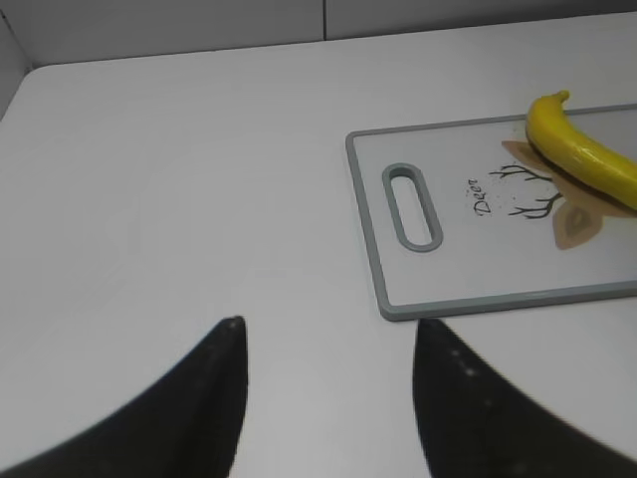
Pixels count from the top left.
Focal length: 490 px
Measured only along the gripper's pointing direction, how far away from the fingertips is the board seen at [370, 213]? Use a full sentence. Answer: In the gripper's forward direction, the gap from the tips to the board seen at [370, 213] measures 319 mm.
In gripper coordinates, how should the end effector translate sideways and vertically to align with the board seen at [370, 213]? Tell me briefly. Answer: Shift 41 mm right and 75 mm down.
